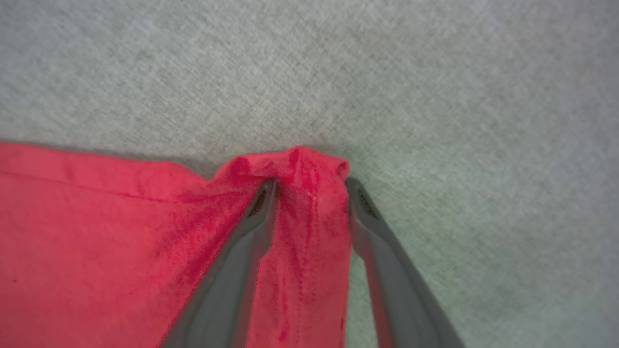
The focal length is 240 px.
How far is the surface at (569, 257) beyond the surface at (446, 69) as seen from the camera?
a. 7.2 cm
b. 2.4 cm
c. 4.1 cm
b. 2.4 cm
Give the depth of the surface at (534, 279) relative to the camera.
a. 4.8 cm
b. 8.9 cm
b. 8.9 cm
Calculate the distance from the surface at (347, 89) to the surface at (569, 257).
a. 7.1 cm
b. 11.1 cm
b. 11.1 cm
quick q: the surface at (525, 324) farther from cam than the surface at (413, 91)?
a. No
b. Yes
b. Yes
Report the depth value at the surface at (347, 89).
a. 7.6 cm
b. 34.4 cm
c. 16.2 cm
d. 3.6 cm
a. 7.6 cm
